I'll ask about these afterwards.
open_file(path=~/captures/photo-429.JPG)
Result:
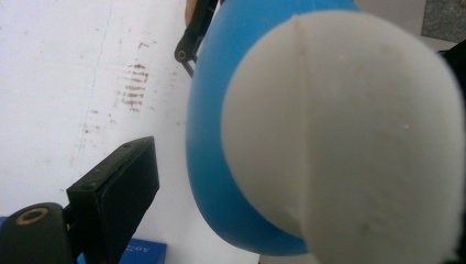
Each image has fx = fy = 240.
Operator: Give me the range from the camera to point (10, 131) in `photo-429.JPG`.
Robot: Approximately 13.9 in
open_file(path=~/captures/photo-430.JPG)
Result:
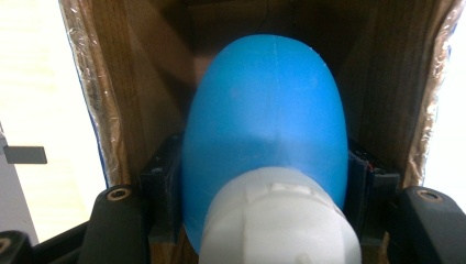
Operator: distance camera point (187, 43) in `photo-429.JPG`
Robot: Approximately 5.9 in
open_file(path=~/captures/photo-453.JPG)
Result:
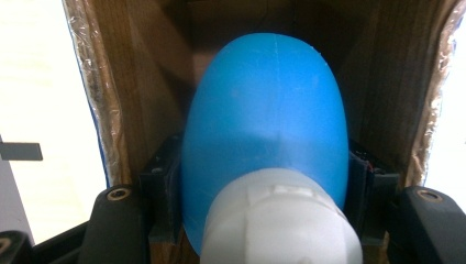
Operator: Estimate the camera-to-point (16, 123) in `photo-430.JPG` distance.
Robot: Approximately 10.3 in
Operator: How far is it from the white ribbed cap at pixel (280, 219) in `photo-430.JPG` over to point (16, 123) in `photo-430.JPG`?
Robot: Approximately 12.9 in
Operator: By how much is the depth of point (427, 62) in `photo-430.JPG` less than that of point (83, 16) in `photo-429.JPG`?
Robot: 11.7 in
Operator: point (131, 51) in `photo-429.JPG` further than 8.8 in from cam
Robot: Yes
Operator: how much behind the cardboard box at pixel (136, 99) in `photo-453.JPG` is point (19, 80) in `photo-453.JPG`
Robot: Approximately 6.6 in
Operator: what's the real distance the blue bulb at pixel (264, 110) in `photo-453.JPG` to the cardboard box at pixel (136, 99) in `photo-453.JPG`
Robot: Approximately 1.6 in
